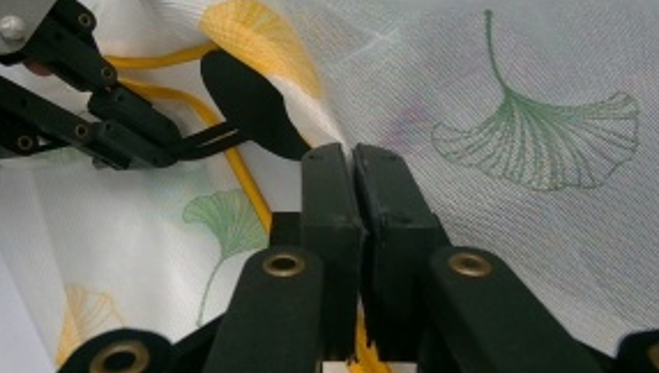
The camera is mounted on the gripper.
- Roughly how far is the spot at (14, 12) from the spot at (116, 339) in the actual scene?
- About 10.0 centimetres apart.
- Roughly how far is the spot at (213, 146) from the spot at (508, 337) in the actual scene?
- About 19.3 centimetres apart.
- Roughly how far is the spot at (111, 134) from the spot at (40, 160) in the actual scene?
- About 7.5 centimetres apart.
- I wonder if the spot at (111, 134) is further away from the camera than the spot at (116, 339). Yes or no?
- Yes
